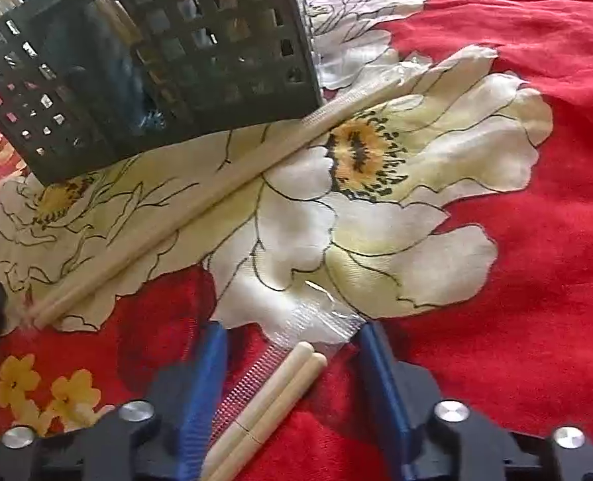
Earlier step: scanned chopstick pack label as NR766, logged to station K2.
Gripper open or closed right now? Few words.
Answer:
It's open
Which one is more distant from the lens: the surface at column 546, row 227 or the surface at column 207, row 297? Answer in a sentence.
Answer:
Of the surface at column 546, row 227 and the surface at column 207, row 297, the more remote from the camera is the surface at column 207, row 297.
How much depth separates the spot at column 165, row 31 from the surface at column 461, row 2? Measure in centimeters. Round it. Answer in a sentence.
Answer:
The depth gap between the spot at column 165, row 31 and the farther surface at column 461, row 2 is 6cm.
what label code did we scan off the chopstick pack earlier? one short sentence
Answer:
The scanned label code was NR766.
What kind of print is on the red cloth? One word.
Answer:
Floral
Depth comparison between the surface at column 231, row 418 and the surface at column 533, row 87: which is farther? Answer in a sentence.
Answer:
Between the surface at column 231, row 418 and the surface at column 533, row 87, the one lying at greater depth is the surface at column 533, row 87.
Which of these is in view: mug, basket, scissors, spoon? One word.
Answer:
Basket
